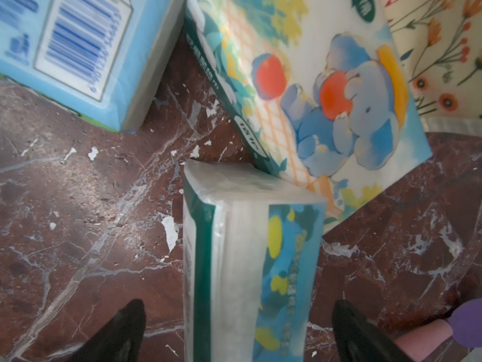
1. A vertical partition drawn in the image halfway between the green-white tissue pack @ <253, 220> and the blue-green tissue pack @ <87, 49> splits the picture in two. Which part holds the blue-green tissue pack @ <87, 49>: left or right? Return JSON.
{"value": "left"}
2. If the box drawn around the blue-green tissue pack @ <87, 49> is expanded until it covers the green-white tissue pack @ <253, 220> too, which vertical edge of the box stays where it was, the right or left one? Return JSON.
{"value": "left"}
